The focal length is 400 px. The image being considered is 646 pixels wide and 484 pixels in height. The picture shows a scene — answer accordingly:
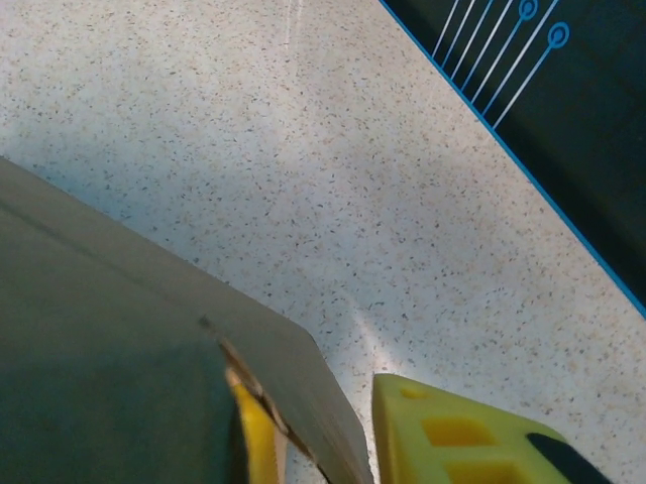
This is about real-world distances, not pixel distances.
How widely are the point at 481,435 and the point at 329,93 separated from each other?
341 millimetres

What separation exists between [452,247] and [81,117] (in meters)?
0.31

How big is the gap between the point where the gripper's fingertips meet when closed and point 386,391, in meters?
0.02

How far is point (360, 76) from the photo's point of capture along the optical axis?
1.238 ft

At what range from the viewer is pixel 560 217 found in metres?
0.33

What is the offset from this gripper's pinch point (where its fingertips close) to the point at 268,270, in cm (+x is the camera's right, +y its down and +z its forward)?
(-3.9, -1.8, 17.6)

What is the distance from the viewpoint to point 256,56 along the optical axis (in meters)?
0.37

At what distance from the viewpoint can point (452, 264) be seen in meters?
0.29

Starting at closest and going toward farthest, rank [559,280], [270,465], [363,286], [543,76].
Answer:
[270,465] < [363,286] < [559,280] < [543,76]

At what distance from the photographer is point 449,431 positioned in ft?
0.24

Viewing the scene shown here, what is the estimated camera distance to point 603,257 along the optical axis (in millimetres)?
311

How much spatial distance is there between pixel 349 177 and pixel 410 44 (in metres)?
0.20

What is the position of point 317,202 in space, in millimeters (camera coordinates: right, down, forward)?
(-5, -33, 301)

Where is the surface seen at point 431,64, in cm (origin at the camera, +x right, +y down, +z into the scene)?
(10.9, -18.6, 40.0)

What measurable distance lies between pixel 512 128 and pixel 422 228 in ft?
0.49

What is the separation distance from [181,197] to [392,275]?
0.534ft

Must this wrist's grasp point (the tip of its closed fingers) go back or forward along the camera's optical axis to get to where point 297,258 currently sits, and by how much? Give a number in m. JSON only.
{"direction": "forward", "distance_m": 0.183}

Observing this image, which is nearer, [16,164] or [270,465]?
[270,465]

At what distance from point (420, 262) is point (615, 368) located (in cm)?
14.8

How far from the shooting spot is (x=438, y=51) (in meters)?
0.41

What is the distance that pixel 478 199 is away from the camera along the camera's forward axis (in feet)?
1.06

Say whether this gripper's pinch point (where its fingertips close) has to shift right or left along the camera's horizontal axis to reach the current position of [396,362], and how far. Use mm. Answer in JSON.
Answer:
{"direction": "right", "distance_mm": 44}

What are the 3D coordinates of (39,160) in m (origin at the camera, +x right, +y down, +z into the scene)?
(-0.210, -0.063, 0.289)

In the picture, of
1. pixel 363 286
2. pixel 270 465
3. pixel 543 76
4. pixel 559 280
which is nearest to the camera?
pixel 270 465

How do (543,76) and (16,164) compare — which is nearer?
(16,164)

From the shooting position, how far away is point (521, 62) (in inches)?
13.11
